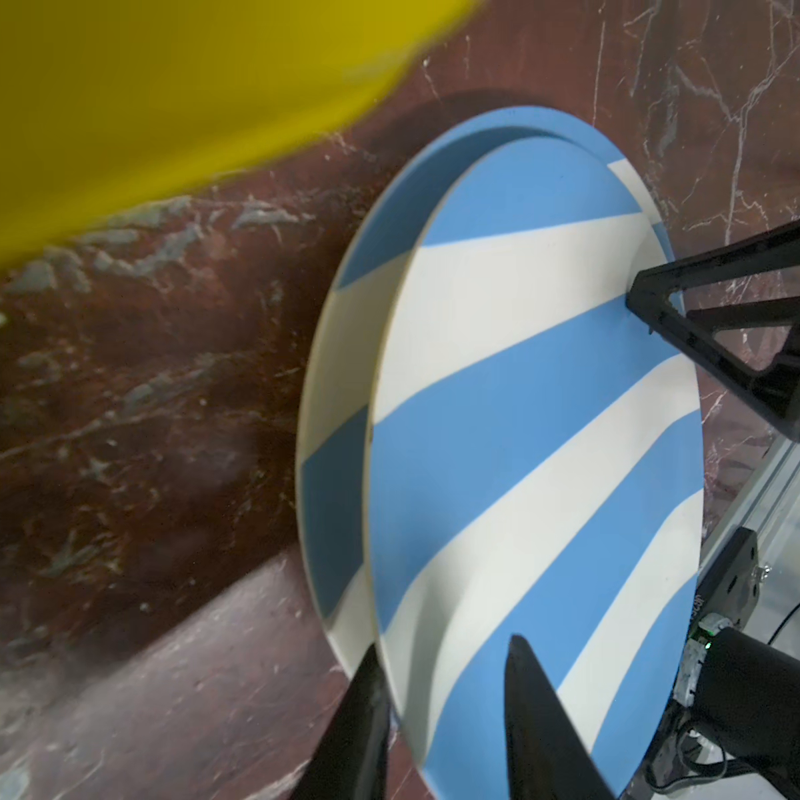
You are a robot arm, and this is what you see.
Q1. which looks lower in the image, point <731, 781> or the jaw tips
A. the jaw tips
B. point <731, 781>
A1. B. point <731, 781>

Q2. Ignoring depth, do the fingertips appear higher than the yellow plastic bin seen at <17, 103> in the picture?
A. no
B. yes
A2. A. no

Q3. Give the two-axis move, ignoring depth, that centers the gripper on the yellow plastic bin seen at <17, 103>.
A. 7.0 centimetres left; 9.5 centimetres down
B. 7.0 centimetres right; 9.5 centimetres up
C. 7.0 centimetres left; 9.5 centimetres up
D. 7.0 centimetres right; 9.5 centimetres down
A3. C. 7.0 centimetres left; 9.5 centimetres up

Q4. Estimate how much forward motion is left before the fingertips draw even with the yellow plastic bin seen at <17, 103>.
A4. 2.6 centimetres

